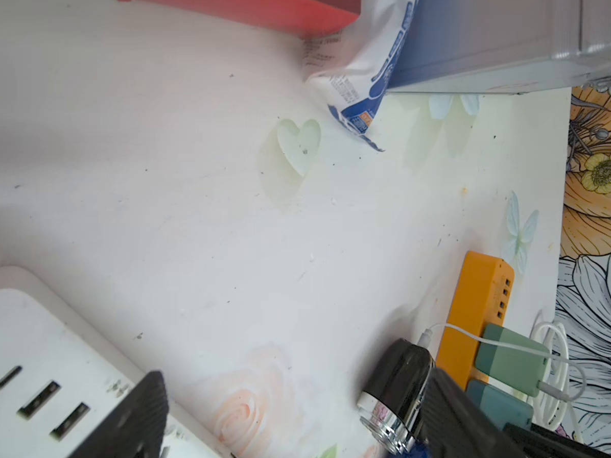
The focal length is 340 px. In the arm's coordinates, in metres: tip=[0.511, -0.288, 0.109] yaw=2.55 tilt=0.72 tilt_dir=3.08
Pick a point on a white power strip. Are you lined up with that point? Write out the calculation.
White power strip: at (6, 377)
Spot straight below the gripper: (182, 285)
Error right in the picture ~ -0.066 m
Error up in the picture ~ -0.006 m
Picture right, in the arm's axes = (cos(yaw), sin(yaw)) = (cos(2.55), sin(2.55)) = (-0.830, 0.558)
Picture up, in the arm's axes = (-sin(yaw), cos(yaw)) = (-0.558, -0.830)
Move = error right * picture right + error up * picture up = -0.066 * (-0.830, 0.558) + (-0.006) * (-0.558, -0.830) = (0.058, -0.032) m
Goal = tip + move = (0.511, -0.288) + (0.058, -0.032) = (0.569, -0.320) m
Distance to move = sqrt(0.058**2 + (-0.032)**2) = 0.066 m
Lined up (within 0.02 m)? 0.066 >= 0.02, so no
